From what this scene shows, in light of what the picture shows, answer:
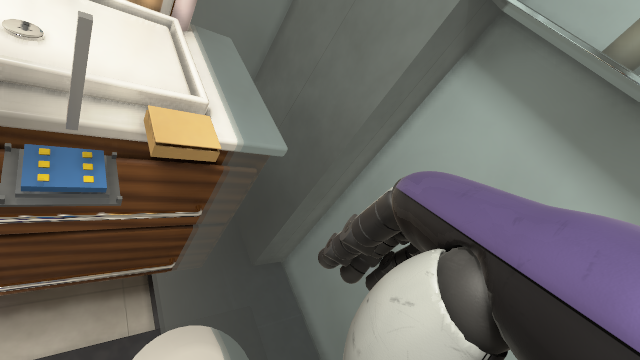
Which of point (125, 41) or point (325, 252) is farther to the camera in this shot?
point (125, 41)

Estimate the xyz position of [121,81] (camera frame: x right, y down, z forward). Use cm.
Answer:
(-37.1, -18.4, 59.5)

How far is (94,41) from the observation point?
66.5 cm

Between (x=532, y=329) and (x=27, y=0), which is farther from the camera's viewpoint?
(x=27, y=0)

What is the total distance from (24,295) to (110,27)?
2.886ft

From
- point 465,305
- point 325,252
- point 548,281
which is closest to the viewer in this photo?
point 548,281

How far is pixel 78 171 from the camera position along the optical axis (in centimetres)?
45.0

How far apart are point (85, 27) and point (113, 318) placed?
3.548ft

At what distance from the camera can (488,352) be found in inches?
4.44

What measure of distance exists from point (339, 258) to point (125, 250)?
0.786 m

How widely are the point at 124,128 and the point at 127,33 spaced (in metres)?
0.311

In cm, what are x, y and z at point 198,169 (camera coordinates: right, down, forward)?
(-28.4, -2.5, 74.6)

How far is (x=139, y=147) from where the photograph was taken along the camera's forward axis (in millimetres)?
654

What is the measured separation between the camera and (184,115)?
2.088 ft

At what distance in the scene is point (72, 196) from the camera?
1.441 feet

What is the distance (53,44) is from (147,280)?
35.72 inches

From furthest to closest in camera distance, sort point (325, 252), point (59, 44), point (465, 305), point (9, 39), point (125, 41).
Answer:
point (125, 41) > point (59, 44) > point (9, 39) > point (325, 252) > point (465, 305)

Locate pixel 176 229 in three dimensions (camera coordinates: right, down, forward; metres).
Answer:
(-0.401, 0.138, 0.891)

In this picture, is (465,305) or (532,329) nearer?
(532,329)

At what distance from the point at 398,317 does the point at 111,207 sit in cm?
78.2

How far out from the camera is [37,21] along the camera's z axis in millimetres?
614

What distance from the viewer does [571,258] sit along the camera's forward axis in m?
0.086

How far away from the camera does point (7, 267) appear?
72.7 cm
